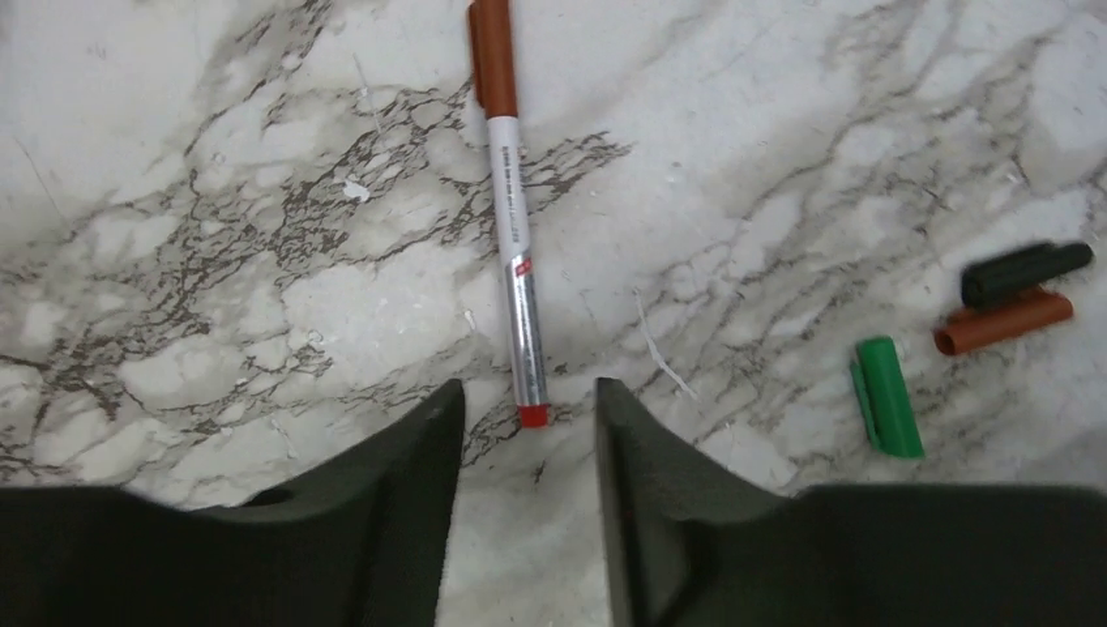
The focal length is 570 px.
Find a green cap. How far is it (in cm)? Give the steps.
Position in the image: (877, 378)
Edge pixels: (867, 340), (899, 456)
Size in pixels = √((899 - 867)² + (456 - 340)²) = 120 px
Actual size ≈ 4.0 cm
Depth = focal length · actual size / size in pixels = 570 · 4.0 / 120 = 19.0 cm
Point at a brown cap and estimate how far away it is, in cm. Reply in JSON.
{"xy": [974, 329], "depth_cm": 18.7}
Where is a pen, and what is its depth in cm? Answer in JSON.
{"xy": [535, 404], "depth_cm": 18.2}
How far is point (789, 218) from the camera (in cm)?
19.3
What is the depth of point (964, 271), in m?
0.196
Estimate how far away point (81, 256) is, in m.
0.184
